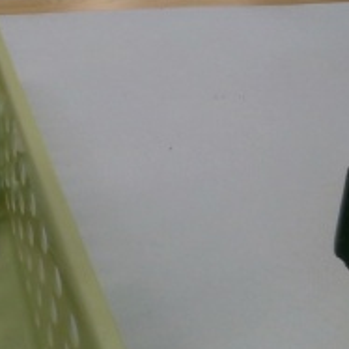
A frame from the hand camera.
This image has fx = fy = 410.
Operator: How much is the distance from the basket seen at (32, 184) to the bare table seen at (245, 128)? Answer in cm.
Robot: The distance is about 21.0cm.
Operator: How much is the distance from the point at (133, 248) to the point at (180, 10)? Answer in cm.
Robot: The distance is about 33.4cm.
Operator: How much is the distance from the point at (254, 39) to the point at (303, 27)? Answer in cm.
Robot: The distance is about 9.0cm.
